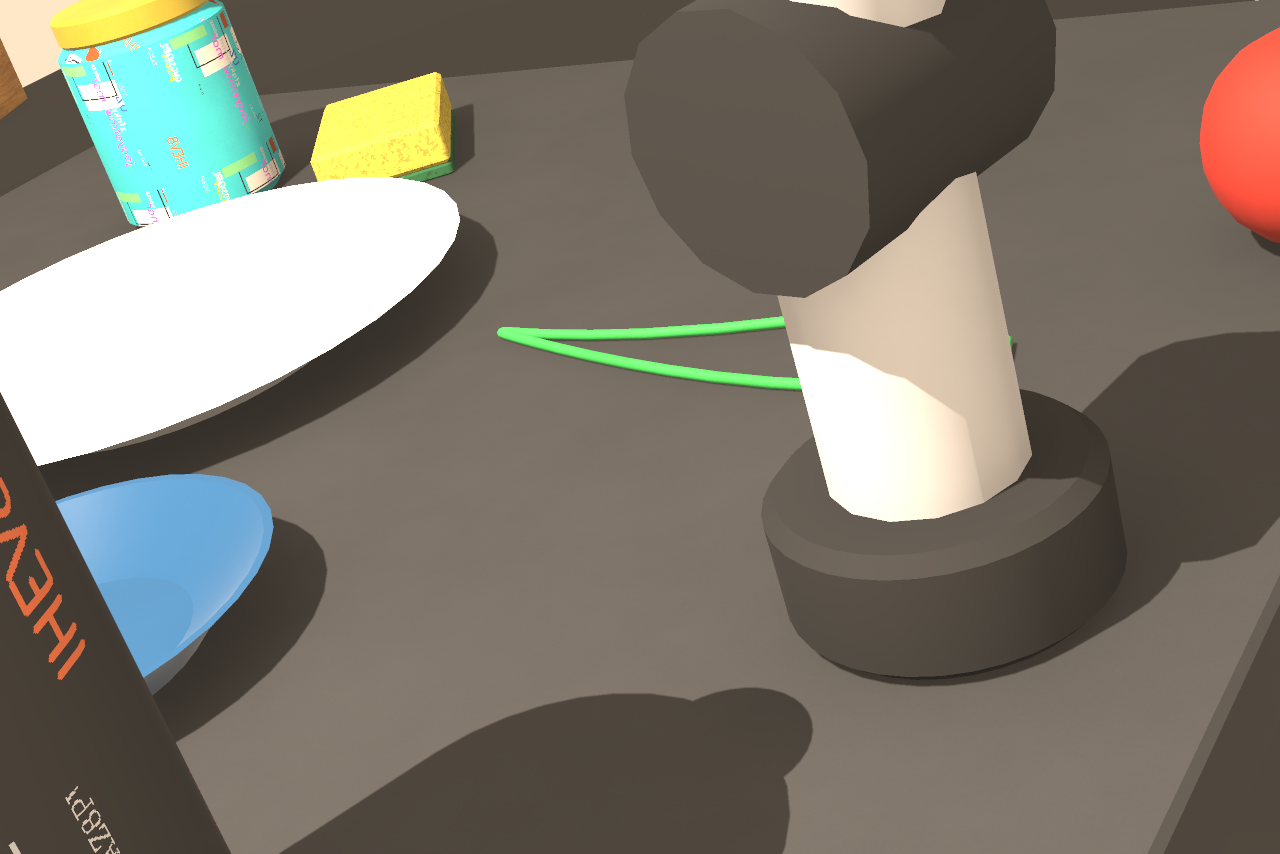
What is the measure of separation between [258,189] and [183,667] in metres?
0.452

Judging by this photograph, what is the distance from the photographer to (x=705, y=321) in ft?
2.002

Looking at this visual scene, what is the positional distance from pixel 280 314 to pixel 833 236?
42.7 centimetres

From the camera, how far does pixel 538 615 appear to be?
1.538 ft

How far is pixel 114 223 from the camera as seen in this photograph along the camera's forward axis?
94.4 centimetres

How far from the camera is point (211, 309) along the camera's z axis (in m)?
0.758

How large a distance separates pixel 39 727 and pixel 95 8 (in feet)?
2.179

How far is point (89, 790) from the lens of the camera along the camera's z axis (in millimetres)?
289

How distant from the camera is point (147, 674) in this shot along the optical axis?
0.453 meters

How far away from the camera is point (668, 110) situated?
35.9 centimetres

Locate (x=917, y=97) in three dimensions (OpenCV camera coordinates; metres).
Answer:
(0.055, -0.065, 0.339)

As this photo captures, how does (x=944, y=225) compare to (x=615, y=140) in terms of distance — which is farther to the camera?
(x=615, y=140)

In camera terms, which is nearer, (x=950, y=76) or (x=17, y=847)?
(x=17, y=847)

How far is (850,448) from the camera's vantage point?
39.1 centimetres

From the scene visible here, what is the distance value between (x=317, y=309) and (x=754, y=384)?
24.3 cm

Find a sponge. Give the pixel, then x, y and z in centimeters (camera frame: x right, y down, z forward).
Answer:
[389,134], at (-12.2, -14.3, 84.1)

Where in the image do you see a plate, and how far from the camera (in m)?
(208,308), 0.760 m

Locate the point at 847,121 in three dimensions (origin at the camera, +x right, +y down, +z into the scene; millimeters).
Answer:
(39, -58, 327)

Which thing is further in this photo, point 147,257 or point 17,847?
point 147,257
